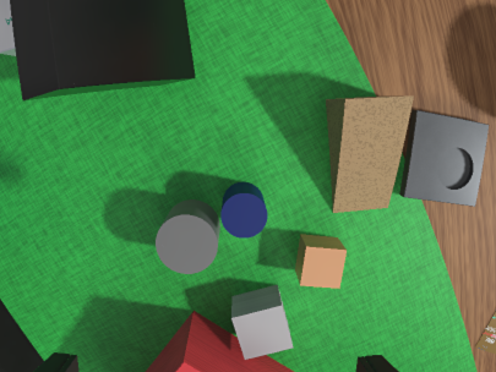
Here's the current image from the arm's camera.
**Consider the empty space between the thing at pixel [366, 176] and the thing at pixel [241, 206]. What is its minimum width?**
5.3 centimetres

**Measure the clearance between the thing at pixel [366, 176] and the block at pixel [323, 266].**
1.9 centimetres

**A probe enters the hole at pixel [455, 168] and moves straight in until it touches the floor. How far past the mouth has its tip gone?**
0.6 centimetres

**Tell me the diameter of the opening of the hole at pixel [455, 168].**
3.4 centimetres

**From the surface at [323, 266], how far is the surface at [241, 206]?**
7.8 centimetres

